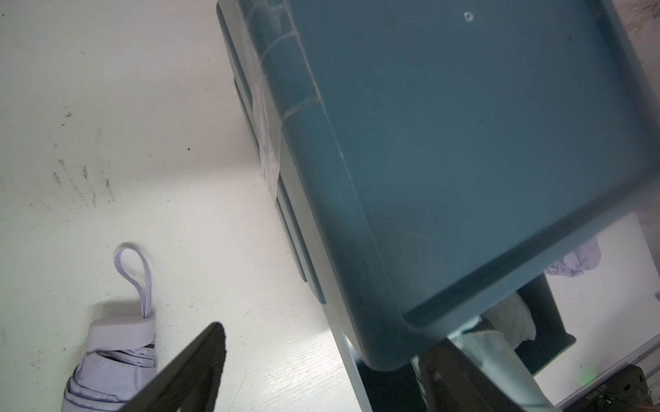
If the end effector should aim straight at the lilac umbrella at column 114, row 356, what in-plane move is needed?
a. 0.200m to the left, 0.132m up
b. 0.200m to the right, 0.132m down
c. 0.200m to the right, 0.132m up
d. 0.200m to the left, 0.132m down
d

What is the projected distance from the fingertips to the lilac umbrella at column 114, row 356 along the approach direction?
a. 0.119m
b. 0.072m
b

